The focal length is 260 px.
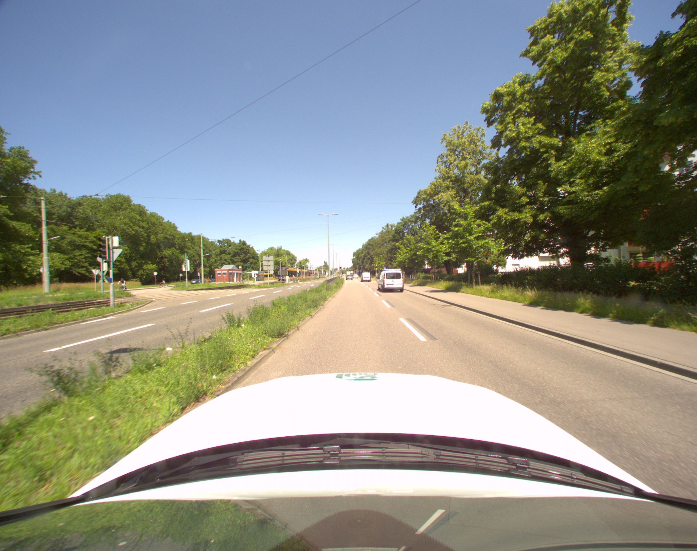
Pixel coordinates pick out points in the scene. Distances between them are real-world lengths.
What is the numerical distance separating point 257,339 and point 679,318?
968cm

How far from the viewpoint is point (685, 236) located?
28.2 ft

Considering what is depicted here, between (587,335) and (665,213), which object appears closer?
(587,335)

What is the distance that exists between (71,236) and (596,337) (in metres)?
73.1

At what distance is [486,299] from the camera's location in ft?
42.5

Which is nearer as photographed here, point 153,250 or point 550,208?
point 550,208

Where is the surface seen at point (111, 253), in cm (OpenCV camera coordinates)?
(-5314, -449, 5725)

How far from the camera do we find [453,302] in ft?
41.1

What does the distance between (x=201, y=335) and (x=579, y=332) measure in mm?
9016

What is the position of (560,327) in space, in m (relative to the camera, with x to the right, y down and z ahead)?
(5.23, 1.32, 6.59)

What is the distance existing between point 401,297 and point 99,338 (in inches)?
553

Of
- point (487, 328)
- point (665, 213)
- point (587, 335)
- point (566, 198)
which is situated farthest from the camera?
point (566, 198)

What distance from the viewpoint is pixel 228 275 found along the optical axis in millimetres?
61058

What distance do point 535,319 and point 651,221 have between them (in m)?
6.48

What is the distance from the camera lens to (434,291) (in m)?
19.2

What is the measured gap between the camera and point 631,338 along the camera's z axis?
5.30 metres

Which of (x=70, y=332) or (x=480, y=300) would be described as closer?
(x=70, y=332)

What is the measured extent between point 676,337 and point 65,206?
84214 millimetres

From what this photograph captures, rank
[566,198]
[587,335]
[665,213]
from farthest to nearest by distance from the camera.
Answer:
[566,198] → [665,213] → [587,335]

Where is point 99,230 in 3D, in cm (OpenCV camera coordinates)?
(-5676, -967, 5830)

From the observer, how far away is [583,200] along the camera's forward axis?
44.8 feet

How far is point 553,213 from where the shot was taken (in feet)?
50.9

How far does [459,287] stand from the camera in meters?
18.1
